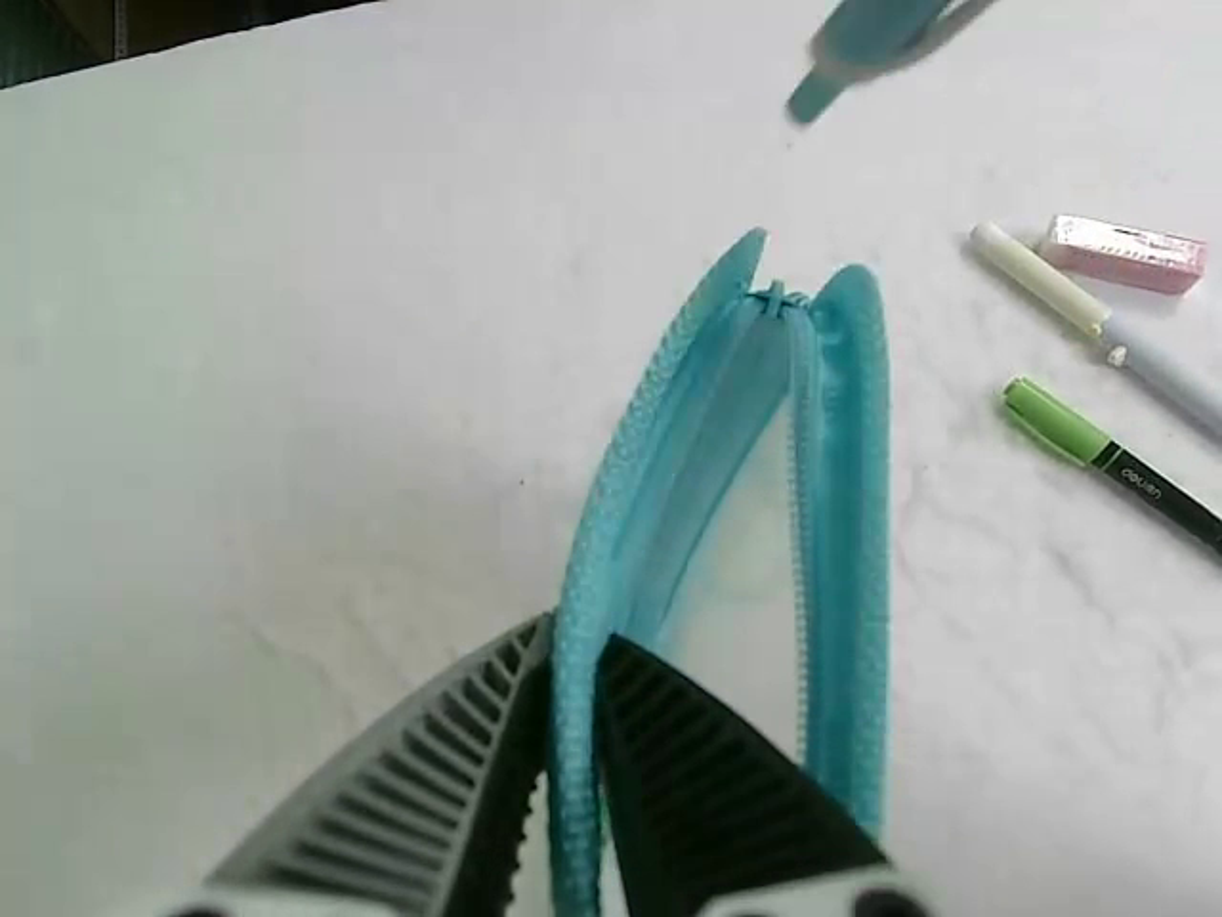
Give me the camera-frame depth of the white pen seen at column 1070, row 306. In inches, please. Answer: 13.9 in
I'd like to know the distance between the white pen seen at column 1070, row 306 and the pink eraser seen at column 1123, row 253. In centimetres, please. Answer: 2.9 cm
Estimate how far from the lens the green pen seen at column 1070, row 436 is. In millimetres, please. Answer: 326 mm
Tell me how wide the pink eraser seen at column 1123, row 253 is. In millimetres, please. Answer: 24 mm
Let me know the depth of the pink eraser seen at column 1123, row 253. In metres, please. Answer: 0.348 m
